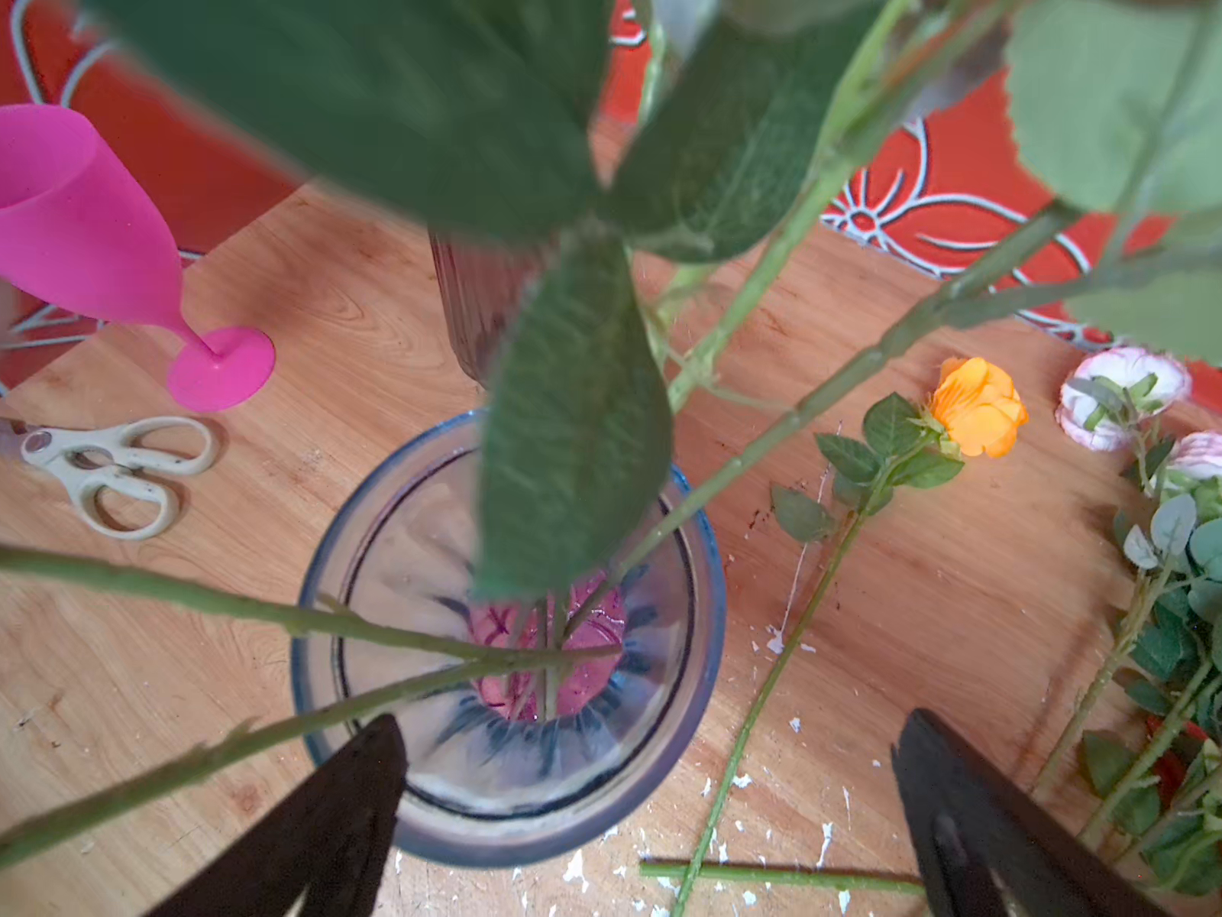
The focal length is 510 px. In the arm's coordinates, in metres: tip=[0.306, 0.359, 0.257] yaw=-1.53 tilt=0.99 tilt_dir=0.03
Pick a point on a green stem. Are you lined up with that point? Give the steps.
Green stem: pixel (658, 870)
Spot straight below the gripper: (640, 753)
Error right in the picture ≈ 0.010 m
Error up in the picture ≈ -0.051 m
Picture right, in the arm's axes = (cos(yaw), sin(yaw)) = (cos(-1.53), sin(-1.53)) = (0.041, -0.999)
Picture up, in the arm's axes = (-sin(yaw), cos(yaw)) = (0.999, 0.041)
Move = error right · picture right + error up · picture up = 0.010 · (0.041, -0.999) + (-0.051) · (0.999, 0.041) = (-0.051, -0.012) m
New position = tip + move = (0.306, 0.359) + (-0.051, -0.012) = (0.255, 0.347) m
Length of the move = √((-0.051)² + (-0.012)²) = 0.052 m
Lined up (within 0.02 m)? 0.052 ≥ 0.02, so no
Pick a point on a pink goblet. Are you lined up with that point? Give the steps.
Pink goblet: pixel (47, 208)
Spot straight below the gripper: (640, 753)
Error right in the picture ≈ -0.290 m
Error up in the picture ≈ 0.214 m
Picture right, in the arm's axes = (cos(yaw), sin(yaw)) = (cos(-1.53), sin(-1.53)) = (0.041, -0.999)
Picture up, in the arm's axes = (-sin(yaw), cos(yaw)) = (0.999, 0.041)
Move = error right · picture right + error up · picture up = -0.290 · (0.041, -0.999) + 0.214 · (0.999, 0.041) = (0.202, 0.298) m
New position = tip + move = (0.306, 0.359) + (0.202, 0.298) = (0.508, 0.657) m
Length of the move = √(0.202² + 0.298²) = 0.360 m
Lined up (within 0.02 m)? 0.360 ≥ 0.02, so no
